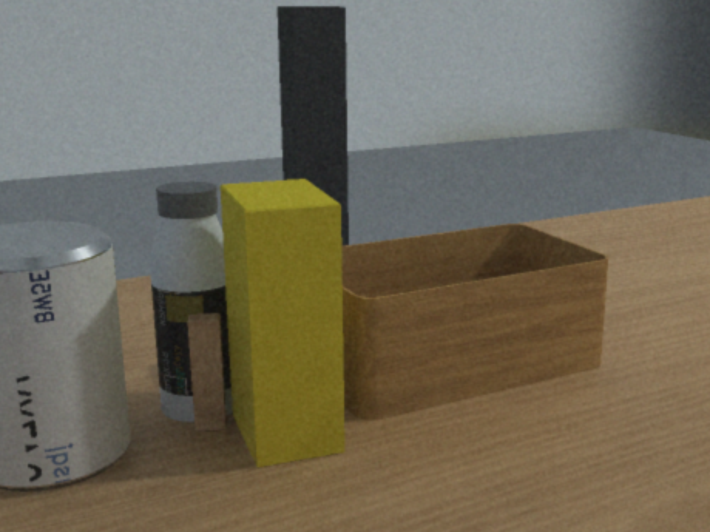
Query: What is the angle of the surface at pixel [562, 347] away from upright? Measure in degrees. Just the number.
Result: 0
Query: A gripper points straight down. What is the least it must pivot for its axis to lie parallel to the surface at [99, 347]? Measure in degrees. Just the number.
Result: 0
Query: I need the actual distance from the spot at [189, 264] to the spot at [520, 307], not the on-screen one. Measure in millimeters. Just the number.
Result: 183
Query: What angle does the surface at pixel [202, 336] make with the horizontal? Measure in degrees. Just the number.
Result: 90
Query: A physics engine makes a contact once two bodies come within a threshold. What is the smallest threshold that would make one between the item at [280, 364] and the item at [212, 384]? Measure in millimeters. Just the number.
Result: 4
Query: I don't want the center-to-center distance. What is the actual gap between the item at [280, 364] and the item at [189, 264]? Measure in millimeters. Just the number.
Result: 3
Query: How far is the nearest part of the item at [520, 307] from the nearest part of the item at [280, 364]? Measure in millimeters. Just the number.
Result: 14
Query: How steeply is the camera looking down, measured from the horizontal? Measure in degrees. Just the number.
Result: 17
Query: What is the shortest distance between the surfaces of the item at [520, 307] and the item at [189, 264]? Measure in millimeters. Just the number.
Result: 47
